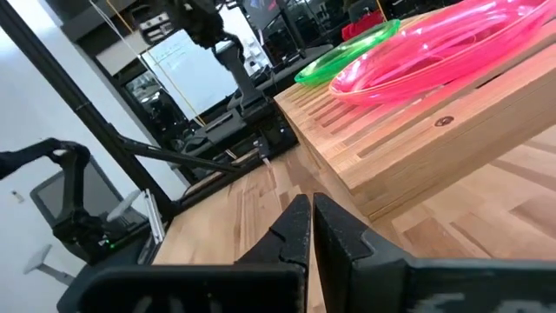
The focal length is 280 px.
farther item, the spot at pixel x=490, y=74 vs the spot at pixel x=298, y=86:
the spot at pixel x=298, y=86
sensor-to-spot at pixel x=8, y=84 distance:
253 cm
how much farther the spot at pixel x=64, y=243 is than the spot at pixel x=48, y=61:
14 cm
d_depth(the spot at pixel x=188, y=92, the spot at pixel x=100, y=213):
160 cm
